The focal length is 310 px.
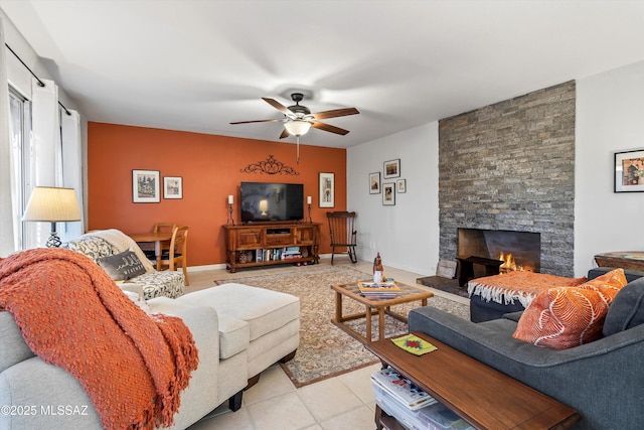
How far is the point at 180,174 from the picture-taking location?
17.7ft

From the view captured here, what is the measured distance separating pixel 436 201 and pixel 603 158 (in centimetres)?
209

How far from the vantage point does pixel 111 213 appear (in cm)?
493

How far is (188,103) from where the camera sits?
3943 millimetres

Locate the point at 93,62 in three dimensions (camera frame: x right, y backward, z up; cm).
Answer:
(-209, -285, 139)

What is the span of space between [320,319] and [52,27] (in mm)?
3216

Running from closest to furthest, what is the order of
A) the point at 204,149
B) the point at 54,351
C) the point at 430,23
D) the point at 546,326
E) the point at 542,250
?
the point at 54,351, the point at 546,326, the point at 430,23, the point at 542,250, the point at 204,149

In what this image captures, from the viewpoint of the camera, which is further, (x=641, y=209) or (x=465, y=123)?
(x=465, y=123)

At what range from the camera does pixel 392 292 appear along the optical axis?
2.60 meters

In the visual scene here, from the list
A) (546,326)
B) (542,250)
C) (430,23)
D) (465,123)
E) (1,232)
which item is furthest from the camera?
(465,123)

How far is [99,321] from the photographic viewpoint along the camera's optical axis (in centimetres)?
103

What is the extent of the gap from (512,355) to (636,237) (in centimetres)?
287

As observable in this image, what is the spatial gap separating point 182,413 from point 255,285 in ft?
10.0

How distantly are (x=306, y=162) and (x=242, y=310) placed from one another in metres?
4.81

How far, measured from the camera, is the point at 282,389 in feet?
6.47

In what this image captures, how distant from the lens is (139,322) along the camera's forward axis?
1.17m

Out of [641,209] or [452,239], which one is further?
[452,239]

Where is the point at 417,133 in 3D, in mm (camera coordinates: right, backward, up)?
(1592, -5219, 1365)

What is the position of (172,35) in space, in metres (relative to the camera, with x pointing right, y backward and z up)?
(-1.15, -2.40, 1.38)

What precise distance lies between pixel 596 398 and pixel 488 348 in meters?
0.33

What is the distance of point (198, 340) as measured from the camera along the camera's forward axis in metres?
1.47

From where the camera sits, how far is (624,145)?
9.78ft

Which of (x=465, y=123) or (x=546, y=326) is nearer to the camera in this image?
(x=546, y=326)
